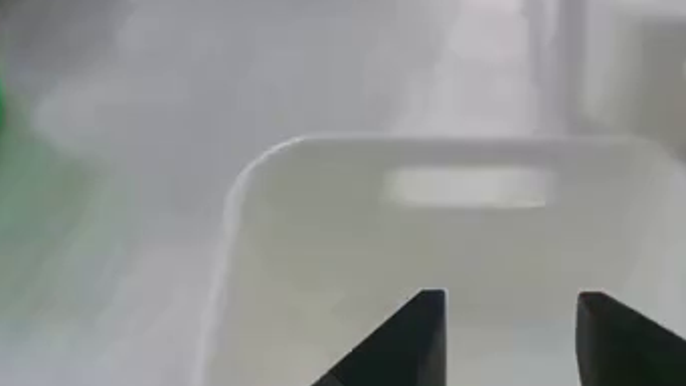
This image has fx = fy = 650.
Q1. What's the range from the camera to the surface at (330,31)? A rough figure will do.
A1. 0.36 m, roughly.

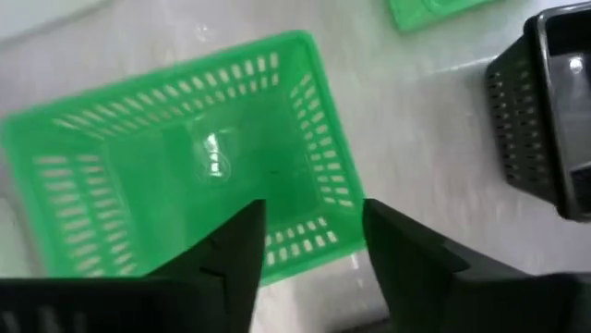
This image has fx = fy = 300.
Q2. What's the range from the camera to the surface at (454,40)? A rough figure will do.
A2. 0.21 m, roughly.

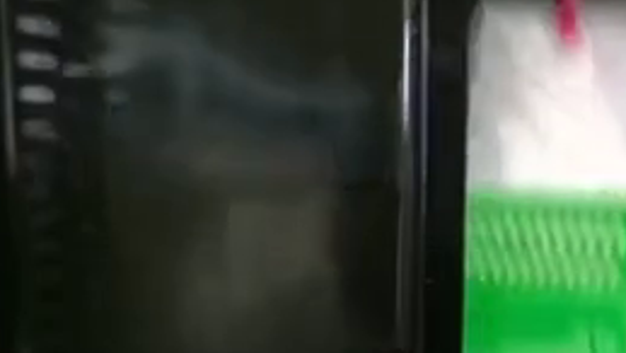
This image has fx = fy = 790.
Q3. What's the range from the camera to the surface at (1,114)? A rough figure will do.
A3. 0.17 m, roughly.

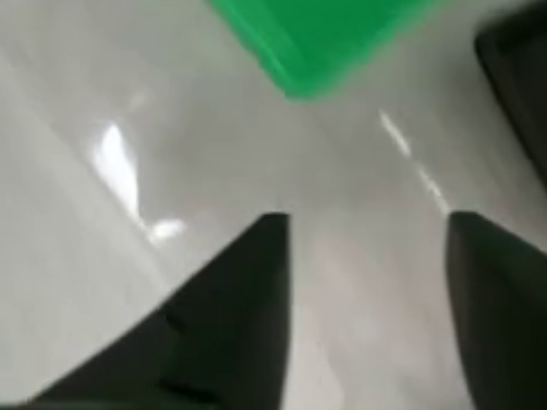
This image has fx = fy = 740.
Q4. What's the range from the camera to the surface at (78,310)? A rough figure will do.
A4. 0.29 m, roughly.

